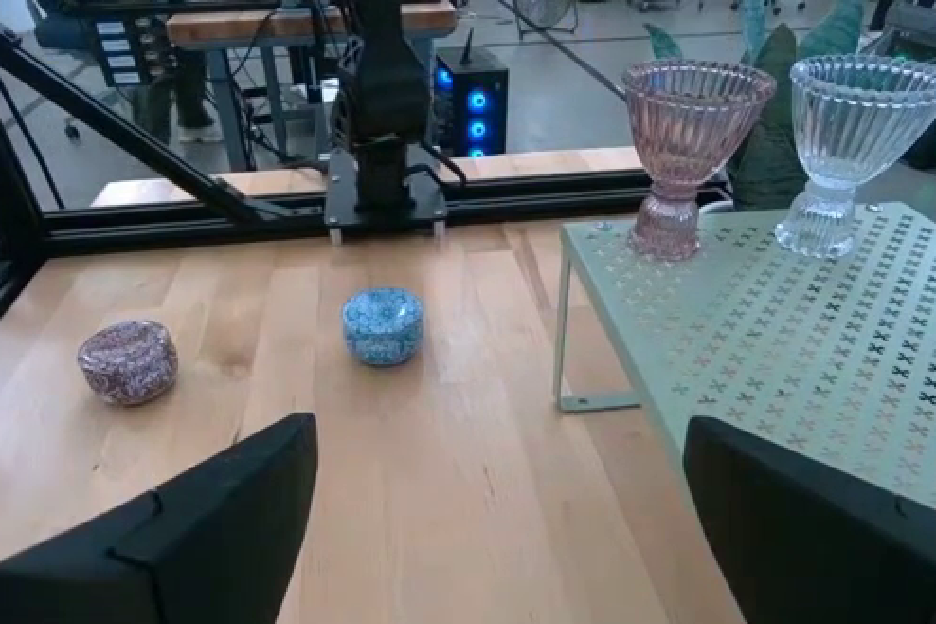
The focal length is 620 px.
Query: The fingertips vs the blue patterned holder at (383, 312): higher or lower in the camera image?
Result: lower
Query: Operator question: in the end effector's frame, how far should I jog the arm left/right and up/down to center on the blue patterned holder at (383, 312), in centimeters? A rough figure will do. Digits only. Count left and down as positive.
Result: [+6, +9]
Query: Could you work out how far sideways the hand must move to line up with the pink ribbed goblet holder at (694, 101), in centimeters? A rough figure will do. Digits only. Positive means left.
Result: -10
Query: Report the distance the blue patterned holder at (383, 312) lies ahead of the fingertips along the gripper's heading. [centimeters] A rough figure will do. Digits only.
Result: 35
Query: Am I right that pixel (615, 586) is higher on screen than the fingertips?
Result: no
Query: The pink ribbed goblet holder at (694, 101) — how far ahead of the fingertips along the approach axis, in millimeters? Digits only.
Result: 194
